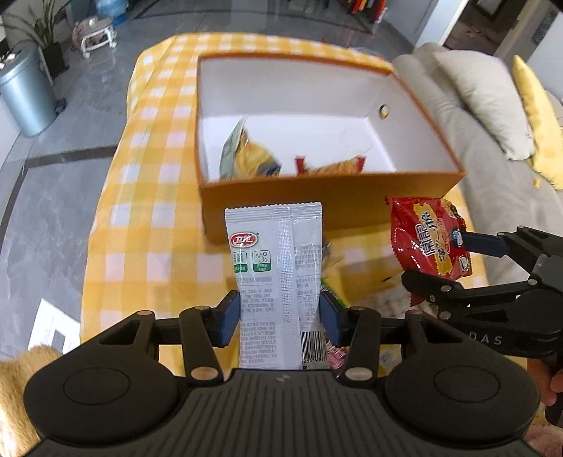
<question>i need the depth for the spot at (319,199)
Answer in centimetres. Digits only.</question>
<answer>23.5</answer>
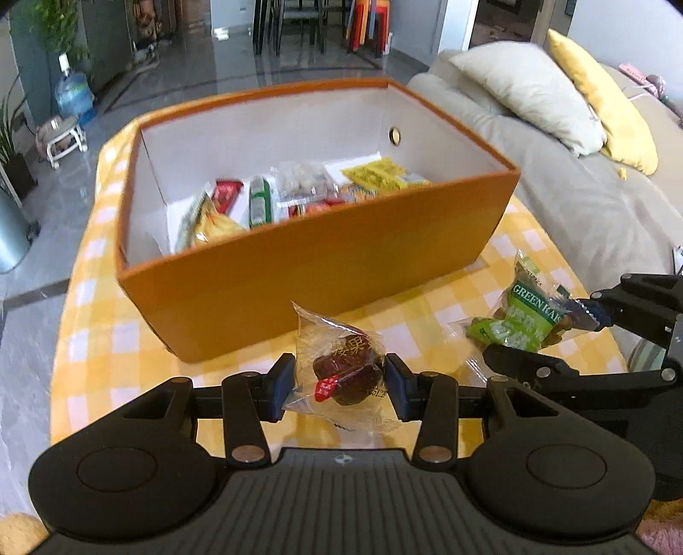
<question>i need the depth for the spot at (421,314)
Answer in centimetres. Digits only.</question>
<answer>26.7</answer>
